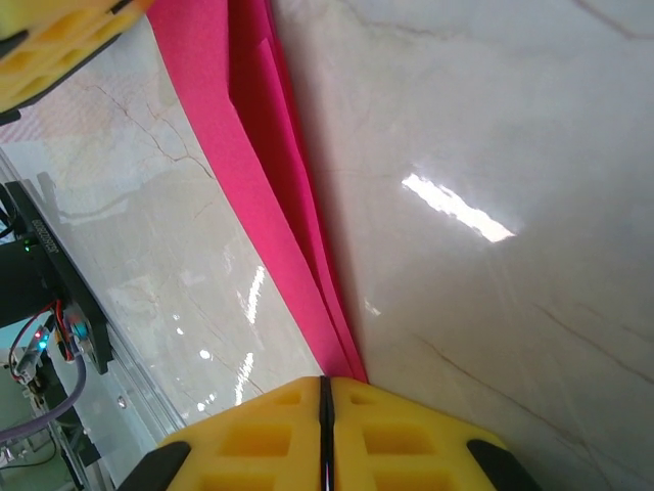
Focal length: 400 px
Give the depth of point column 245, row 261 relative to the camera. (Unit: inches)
4.2 in
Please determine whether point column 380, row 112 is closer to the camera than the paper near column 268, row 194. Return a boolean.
true
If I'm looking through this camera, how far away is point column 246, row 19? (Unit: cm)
7.1 cm
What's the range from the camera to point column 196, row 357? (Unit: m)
0.160 m
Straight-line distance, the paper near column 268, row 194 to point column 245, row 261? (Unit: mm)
27 mm
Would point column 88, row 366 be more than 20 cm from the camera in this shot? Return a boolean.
true
